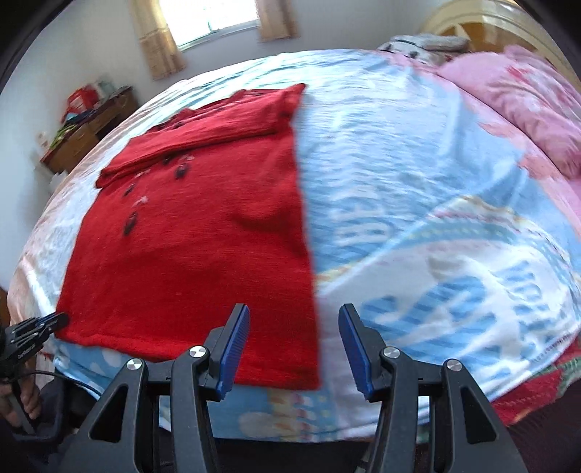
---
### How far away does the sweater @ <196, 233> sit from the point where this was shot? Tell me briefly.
Looks like 180 mm.

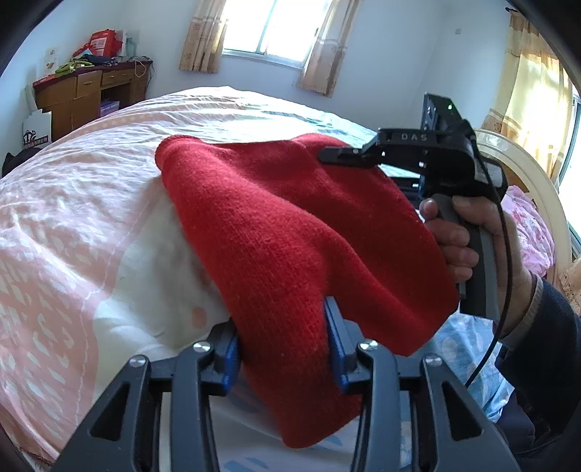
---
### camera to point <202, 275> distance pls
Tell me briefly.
Looks like 135 mm.

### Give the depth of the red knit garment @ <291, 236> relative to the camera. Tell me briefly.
Somewhere near 108 mm.

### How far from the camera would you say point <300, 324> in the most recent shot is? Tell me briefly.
I'd say 86 mm.

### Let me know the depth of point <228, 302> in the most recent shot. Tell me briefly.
93 mm, roughly.

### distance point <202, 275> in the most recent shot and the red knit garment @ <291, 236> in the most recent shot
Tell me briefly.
Best guess: 66 mm.

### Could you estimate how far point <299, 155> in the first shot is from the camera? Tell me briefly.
Approximately 216 mm.

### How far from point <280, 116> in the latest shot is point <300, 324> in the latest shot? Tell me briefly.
It's about 724 mm.

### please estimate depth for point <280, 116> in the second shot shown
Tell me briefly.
I'd say 640 mm.

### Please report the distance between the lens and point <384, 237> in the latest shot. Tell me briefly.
That's 142 mm.

